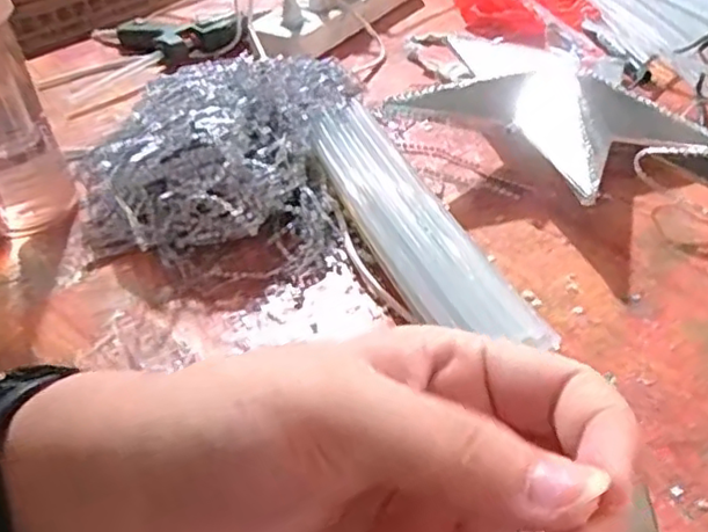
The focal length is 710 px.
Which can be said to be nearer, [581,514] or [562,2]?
[581,514]

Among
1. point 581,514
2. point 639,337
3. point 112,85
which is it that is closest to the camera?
point 581,514

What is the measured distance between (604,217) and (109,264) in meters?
0.34

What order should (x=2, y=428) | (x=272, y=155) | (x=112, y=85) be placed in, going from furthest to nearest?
(x=112, y=85) > (x=272, y=155) > (x=2, y=428)

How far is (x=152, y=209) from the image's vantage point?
501 mm

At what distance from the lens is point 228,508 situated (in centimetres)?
17.8

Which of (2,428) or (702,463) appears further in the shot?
(702,463)

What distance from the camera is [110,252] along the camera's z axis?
0.52 meters

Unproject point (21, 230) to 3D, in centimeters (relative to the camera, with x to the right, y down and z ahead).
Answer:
(-24.1, -2.6, 54.5)

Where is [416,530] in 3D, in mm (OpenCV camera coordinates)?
(16, 66, 176)

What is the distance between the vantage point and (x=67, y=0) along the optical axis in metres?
1.70

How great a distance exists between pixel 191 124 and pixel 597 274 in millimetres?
286

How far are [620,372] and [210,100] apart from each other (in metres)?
0.33

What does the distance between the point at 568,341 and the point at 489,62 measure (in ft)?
0.97

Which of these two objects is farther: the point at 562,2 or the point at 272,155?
the point at 562,2

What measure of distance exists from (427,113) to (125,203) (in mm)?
224

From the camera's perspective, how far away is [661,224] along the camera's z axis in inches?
18.50

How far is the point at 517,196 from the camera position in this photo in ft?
1.68

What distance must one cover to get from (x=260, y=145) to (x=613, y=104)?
0.867 ft

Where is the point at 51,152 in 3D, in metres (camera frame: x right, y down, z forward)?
(-0.246, -0.093, 0.611)

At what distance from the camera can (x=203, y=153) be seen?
485 mm

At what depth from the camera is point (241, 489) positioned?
175mm

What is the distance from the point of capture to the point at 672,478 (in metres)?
0.32
